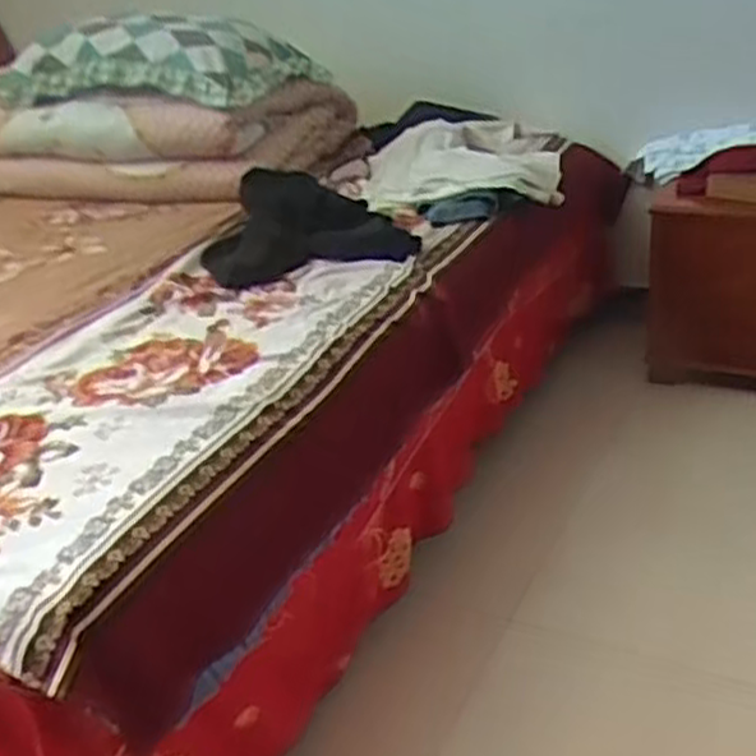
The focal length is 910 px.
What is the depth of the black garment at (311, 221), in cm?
175.2
